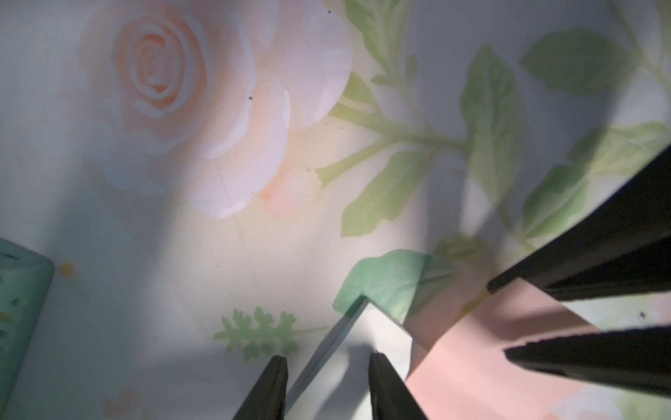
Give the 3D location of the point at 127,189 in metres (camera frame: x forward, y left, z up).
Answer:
(0.095, 0.083, 0.009)

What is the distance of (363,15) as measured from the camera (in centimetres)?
9.4

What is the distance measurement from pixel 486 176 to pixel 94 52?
16.5 centimetres

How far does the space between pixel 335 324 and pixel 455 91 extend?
0.340 ft

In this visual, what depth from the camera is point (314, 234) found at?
0.098 m

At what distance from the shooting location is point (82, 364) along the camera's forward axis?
9.8cm

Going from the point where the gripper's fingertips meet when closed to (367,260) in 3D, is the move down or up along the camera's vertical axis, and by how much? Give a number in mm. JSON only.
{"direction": "up", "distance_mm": 32}

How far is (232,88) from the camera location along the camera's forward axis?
94 mm

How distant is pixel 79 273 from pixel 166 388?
0.187 feet

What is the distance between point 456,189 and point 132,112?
0.443 feet

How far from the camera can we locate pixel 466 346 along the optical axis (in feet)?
0.321

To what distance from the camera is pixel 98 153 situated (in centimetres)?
9.4

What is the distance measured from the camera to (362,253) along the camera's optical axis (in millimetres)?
99

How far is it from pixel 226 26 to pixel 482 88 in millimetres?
106

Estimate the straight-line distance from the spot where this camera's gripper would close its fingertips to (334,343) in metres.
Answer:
0.005

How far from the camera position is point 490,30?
96 millimetres

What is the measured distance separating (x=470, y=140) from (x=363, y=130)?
4.5 cm

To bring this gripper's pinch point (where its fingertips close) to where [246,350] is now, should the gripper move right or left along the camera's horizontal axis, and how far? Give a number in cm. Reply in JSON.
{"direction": "left", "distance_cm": 3.6}

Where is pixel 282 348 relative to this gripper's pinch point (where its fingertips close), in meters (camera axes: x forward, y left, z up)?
(0.004, 0.021, -0.003)

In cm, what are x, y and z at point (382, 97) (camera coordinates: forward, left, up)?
(9.6, -2.1, 4.5)

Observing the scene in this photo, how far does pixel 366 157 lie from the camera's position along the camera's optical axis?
9.7 centimetres

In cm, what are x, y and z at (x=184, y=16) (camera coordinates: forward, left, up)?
(9.2, 5.8, 7.3)
